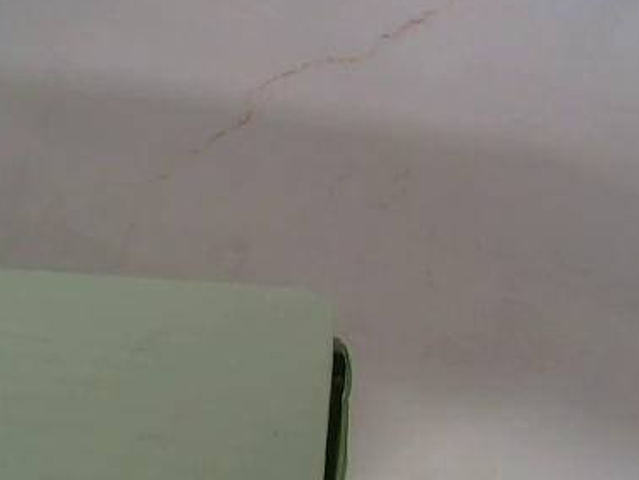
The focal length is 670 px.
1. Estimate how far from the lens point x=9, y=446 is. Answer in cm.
7.7 cm
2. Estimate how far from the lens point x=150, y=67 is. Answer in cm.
21.8 cm
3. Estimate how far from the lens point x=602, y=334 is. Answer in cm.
19.5 cm
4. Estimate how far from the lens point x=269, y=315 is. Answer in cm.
9.5 cm
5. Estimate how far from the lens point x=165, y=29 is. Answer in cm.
22.1 cm
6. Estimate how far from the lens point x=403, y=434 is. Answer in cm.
19.1 cm
